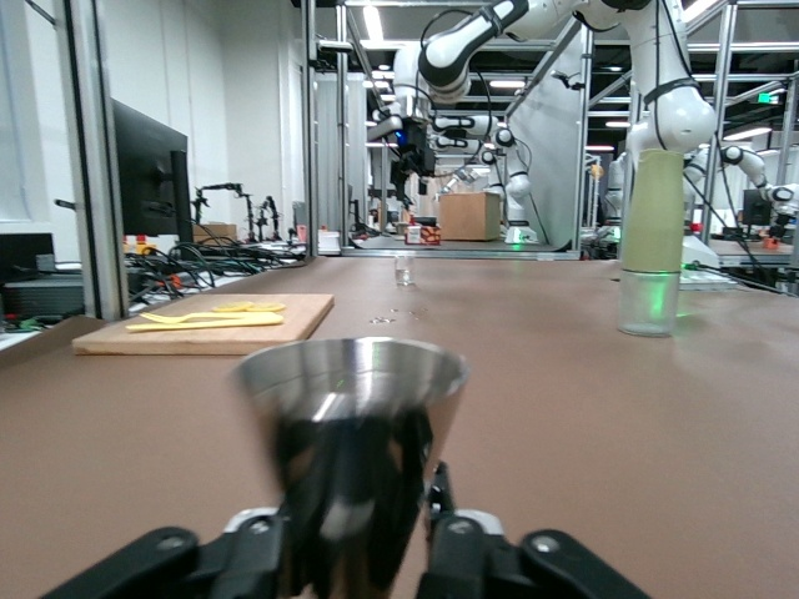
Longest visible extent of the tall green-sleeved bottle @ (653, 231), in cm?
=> 23 cm
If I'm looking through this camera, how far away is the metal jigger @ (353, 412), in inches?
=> 4 in
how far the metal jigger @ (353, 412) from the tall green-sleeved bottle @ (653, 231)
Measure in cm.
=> 60 cm
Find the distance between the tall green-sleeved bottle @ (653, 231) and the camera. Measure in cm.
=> 60 cm
